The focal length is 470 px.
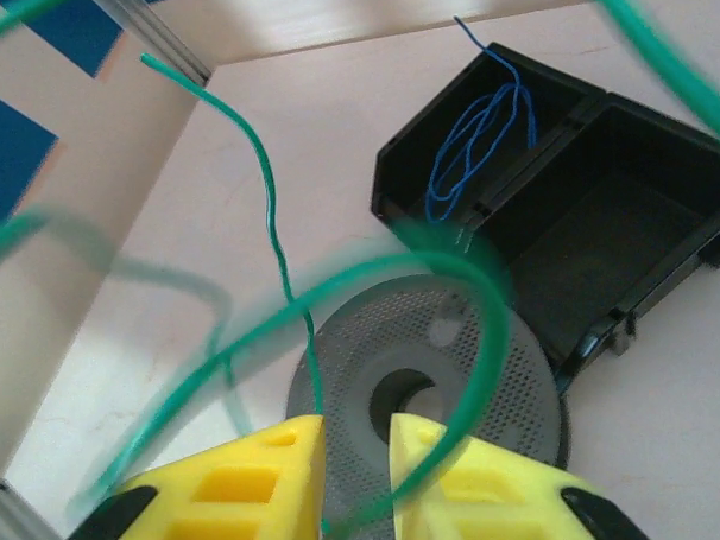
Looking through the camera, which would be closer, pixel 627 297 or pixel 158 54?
pixel 627 297

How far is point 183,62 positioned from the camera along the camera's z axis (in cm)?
80.2

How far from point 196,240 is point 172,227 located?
68 mm

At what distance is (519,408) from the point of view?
0.29 meters

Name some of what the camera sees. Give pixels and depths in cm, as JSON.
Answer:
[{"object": "black tray", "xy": [639, 224], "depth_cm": 36.1}]

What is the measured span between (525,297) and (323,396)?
0.589ft

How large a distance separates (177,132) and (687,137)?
77.3cm

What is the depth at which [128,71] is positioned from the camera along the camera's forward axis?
2.442 ft

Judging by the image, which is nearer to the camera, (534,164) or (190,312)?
(534,164)

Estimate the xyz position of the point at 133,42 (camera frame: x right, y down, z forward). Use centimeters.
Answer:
(-36.7, -37.0, 74.5)

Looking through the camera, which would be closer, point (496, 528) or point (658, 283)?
point (496, 528)

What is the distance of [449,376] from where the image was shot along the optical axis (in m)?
0.32

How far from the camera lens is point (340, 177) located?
0.54m

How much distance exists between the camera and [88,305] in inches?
29.14

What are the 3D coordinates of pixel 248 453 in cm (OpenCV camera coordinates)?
(-1.8, 2.9, 7.4)

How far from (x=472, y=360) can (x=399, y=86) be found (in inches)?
14.70

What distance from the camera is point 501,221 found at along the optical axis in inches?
13.76

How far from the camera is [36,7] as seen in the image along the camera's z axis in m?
0.63
